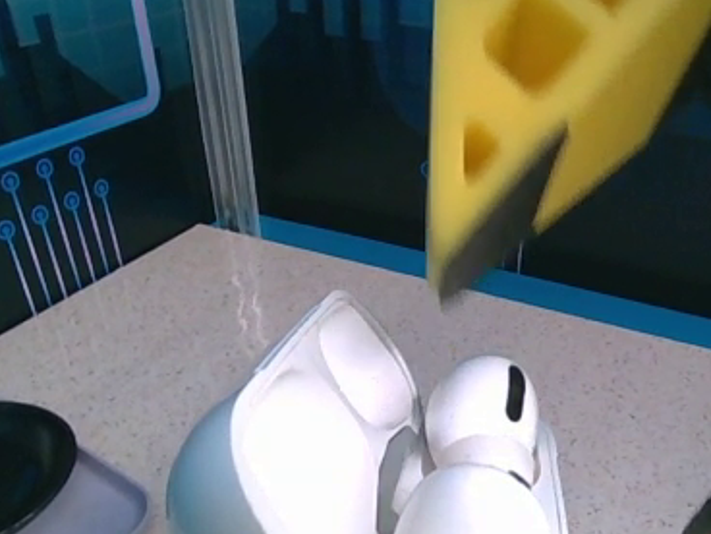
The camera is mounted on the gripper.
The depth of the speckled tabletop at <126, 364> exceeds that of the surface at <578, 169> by 57 cm.
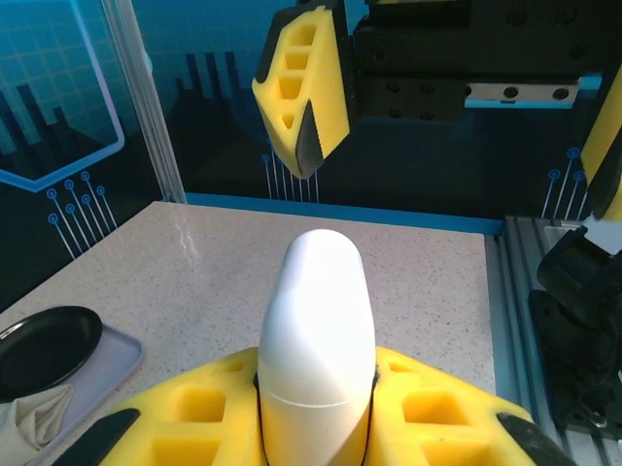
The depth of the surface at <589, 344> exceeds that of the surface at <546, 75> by 23 cm.
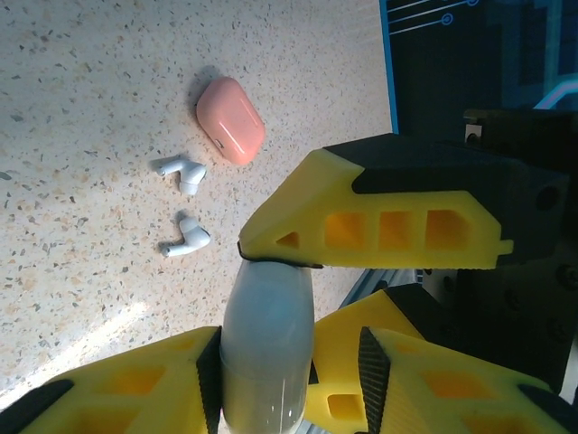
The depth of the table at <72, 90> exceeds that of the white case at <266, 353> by 10 cm.
